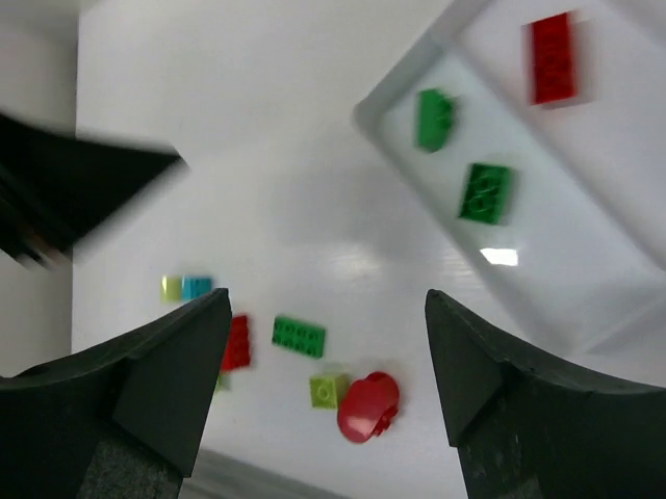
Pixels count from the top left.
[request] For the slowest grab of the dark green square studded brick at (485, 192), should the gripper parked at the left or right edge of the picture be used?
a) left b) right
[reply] a
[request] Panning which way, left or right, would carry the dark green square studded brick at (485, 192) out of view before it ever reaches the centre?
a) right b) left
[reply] b
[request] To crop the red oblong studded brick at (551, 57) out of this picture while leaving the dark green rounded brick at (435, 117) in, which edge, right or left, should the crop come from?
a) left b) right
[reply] b
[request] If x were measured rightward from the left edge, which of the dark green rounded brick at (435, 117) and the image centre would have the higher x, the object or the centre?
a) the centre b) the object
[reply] b
